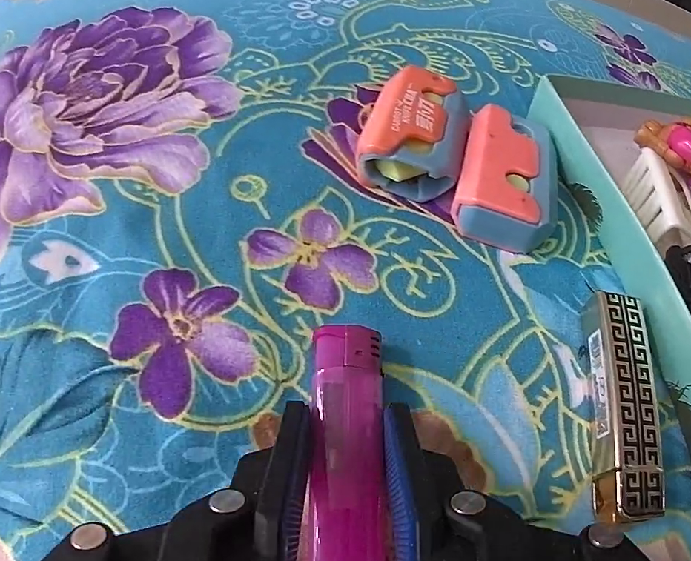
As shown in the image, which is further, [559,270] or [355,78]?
[355,78]

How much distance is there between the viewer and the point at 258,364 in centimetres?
13.1

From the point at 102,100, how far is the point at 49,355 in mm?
140

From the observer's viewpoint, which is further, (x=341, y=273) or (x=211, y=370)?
(x=341, y=273)

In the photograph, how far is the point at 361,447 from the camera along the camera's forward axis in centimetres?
11.3

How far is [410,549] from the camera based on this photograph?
7.3 centimetres

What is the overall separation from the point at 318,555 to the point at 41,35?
0.348m

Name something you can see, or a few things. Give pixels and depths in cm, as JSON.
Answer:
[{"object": "floral cloth", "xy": [37, 218], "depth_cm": 15.4}, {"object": "gold lighter", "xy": [626, 404], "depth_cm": 12.0}, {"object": "magenta lighter", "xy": [346, 463], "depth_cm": 11.1}]

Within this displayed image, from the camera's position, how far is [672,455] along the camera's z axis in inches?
4.91

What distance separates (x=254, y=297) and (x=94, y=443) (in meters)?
0.068

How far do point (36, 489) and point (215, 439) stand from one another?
5.9 centimetres

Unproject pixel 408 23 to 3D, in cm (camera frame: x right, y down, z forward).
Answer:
(4.0, -16.4, 25.5)

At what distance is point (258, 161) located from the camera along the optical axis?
0.584 feet

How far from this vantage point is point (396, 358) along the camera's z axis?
138 millimetres

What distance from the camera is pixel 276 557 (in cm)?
6.8

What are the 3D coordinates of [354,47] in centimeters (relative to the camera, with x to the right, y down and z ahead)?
(0.5, -13.1, 23.3)

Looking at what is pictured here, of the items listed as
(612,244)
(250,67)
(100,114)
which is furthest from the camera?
(250,67)

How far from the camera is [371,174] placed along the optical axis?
0.580 ft
